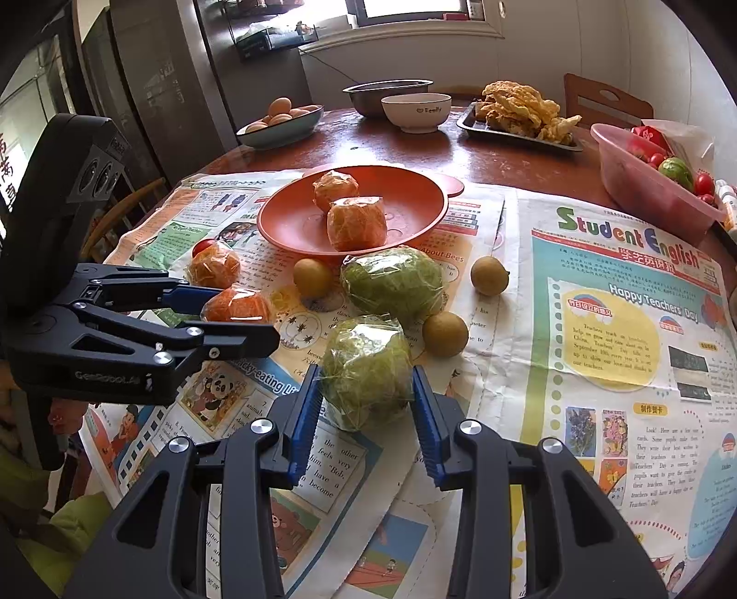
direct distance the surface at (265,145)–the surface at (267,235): 0.369m
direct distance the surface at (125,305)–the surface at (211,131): 0.885m
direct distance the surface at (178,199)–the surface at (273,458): 0.502m
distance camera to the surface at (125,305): 0.125m
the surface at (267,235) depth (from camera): 0.199m
